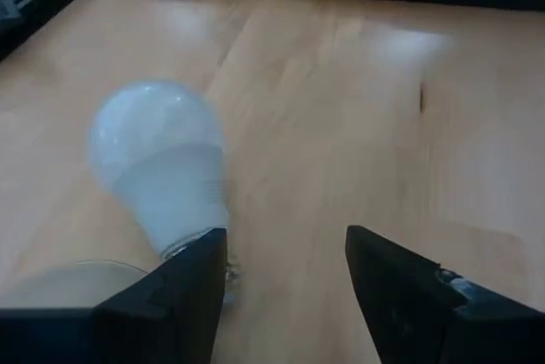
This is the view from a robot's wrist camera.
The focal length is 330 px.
Q1. How much space is there between your fingertips and the white lightbulb, in centimetres? A rough figure will do. Number only.
A1. 6

